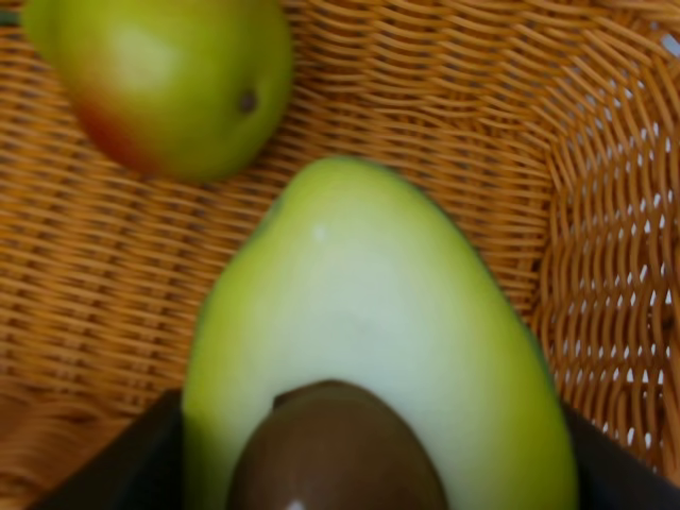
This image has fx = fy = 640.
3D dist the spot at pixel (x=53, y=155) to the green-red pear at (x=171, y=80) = 8.6 centimeters
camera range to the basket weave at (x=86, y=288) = 21.7 centimeters
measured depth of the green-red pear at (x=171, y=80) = 16.3 centimeters
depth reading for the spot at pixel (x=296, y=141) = 23.3 centimeters
